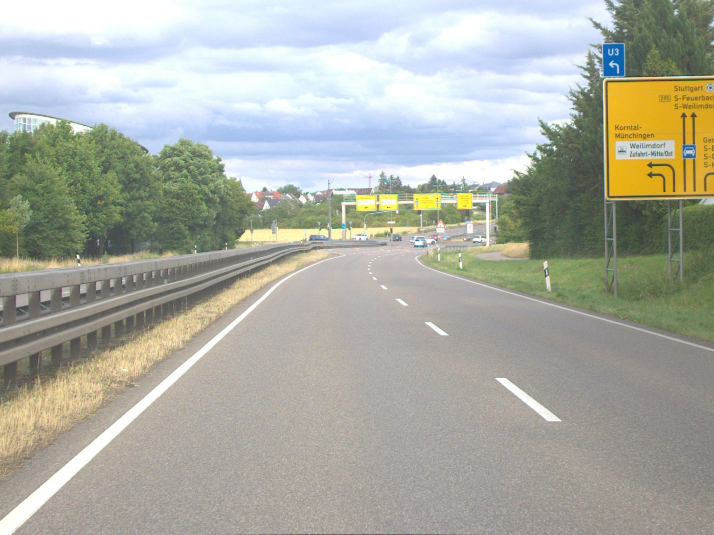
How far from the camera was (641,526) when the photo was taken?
8213 millimetres

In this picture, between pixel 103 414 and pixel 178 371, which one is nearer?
pixel 103 414

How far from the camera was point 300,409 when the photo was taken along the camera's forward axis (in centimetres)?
1387

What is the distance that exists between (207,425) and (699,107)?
101ft

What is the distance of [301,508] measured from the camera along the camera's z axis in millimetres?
8819

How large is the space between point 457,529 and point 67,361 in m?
10.6

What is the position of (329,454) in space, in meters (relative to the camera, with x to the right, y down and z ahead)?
(-0.20, 1.34, 11.00)

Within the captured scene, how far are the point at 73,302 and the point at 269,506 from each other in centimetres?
955

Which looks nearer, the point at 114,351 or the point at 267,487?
the point at 267,487

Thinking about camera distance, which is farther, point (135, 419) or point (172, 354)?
point (172, 354)

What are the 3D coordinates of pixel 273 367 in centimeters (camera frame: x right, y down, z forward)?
(-100, 119, 1839)

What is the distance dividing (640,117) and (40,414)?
1228 inches

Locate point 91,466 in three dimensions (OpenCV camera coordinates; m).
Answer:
(-1.79, 1.33, 10.31)

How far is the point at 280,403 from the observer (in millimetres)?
14306

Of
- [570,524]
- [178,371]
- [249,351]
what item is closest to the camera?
[570,524]

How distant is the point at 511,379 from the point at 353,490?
298 inches

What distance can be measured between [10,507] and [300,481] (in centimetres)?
189

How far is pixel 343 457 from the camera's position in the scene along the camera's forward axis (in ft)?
35.1

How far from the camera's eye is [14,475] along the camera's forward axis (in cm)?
973

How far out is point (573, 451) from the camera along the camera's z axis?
11.1m

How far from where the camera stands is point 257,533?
26.1ft

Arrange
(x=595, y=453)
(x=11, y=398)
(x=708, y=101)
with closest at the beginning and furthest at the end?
(x=595, y=453), (x=11, y=398), (x=708, y=101)

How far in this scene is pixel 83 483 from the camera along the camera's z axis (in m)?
9.64
